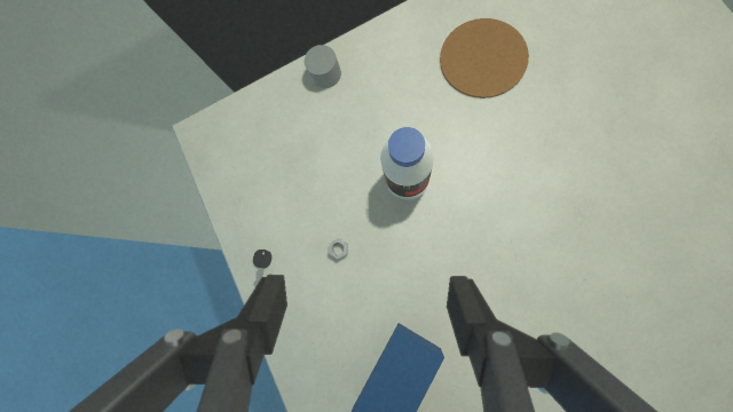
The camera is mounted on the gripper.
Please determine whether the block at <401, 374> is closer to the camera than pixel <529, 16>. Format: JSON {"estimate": true}
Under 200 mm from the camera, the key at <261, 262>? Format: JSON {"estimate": false}
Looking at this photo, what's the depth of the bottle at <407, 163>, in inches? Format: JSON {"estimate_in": 11.3}
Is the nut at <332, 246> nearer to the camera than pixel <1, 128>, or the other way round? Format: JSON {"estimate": "nut at <332, 246>"}
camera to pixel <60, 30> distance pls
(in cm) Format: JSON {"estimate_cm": 164.5}
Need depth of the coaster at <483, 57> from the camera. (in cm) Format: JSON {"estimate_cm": 40.5}
